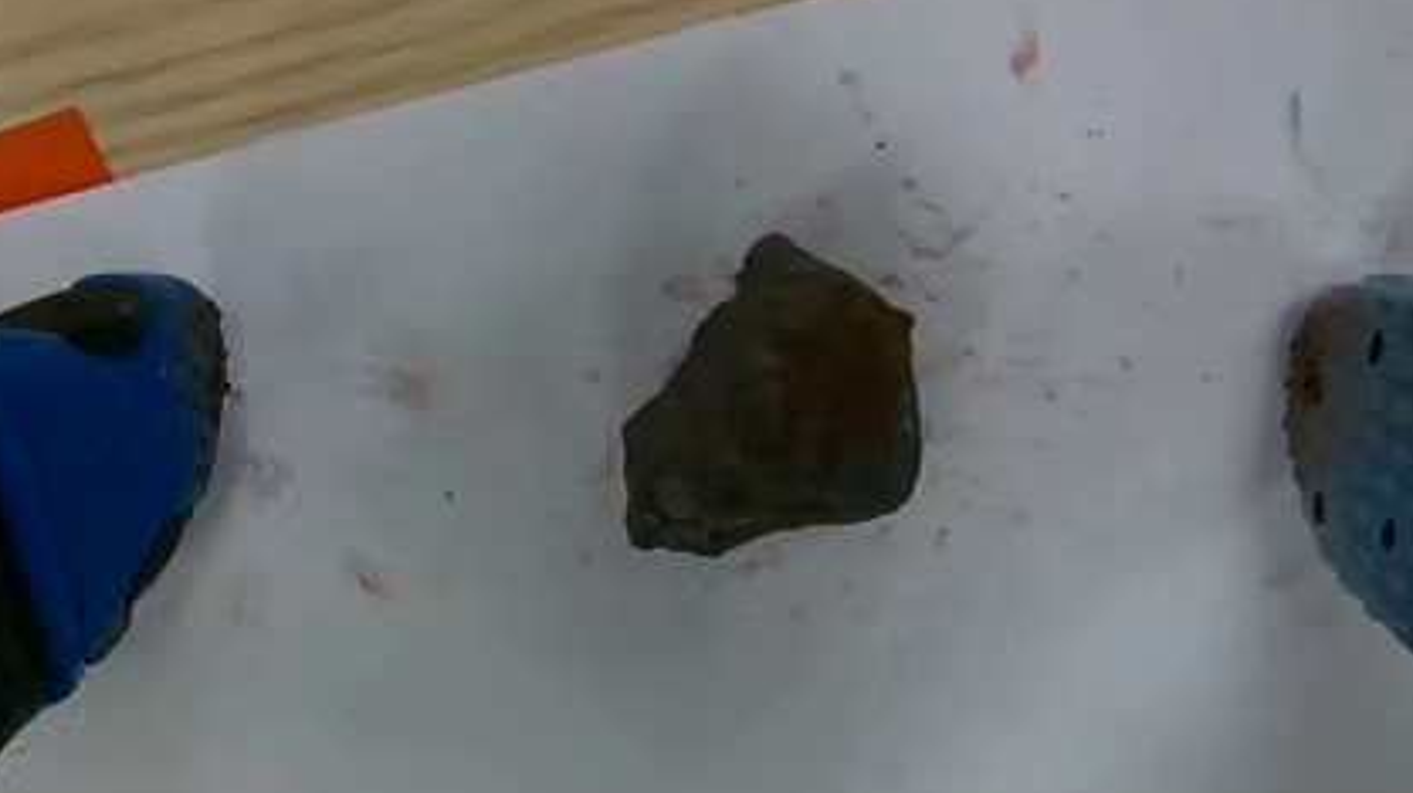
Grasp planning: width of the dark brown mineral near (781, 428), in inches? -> The dark brown mineral near (781, 428): about 0.9 inches.
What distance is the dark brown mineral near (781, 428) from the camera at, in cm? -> 10.8 centimetres, roughly.
